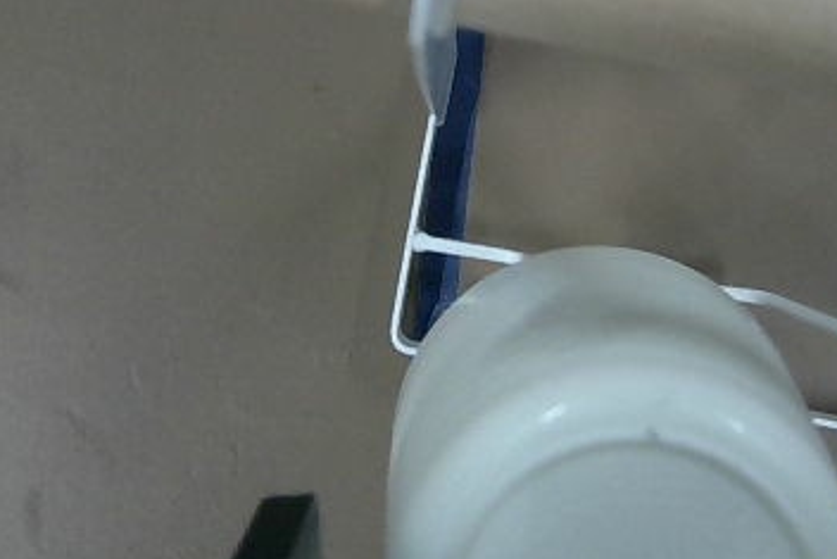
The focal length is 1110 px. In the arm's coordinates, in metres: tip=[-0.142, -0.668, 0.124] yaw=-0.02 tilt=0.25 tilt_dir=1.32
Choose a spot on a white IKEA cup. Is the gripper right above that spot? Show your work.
White IKEA cup: pixel (621, 519)
Spot straight below the gripper: (609, 526)
Offset right in the picture ~ -0.003 m
Offset up in the picture ~ 0.009 m
Picture right, in the arm's axes = (cos(yaw), sin(yaw)) = (cos(-0.02), sin(-0.02)) = (1.000, -0.020)
Picture up, in the arm's axes = (-sin(yaw), cos(yaw)) = (0.020, 1.000)
Move = offset right * picture right + offset up * picture up = -0.003 * (1.000, -0.020) + 0.009 * (0.020, 1.000) = (-0.003, 0.009) m
Goal = tip + move = (-0.142, -0.668) + (-0.003, 0.009) = (-0.145, -0.659) m
Length of the move = sqrt((-0.003)**2 + 0.009**2) = 0.009 m
Lined up (within 0.02 m)? 0.009 < 0.02, so yes
